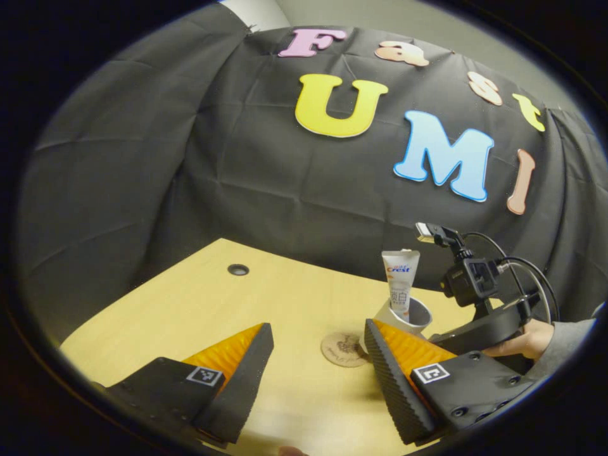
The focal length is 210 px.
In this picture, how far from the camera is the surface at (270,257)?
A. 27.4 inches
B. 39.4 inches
A

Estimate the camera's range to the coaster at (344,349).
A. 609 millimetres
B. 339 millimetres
B

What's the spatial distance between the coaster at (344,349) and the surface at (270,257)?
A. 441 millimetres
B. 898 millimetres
A

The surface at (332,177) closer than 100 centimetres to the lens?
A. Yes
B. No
A

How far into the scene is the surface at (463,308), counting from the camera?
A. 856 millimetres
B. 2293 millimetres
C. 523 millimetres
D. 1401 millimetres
C

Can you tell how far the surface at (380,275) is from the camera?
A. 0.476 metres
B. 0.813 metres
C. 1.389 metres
B

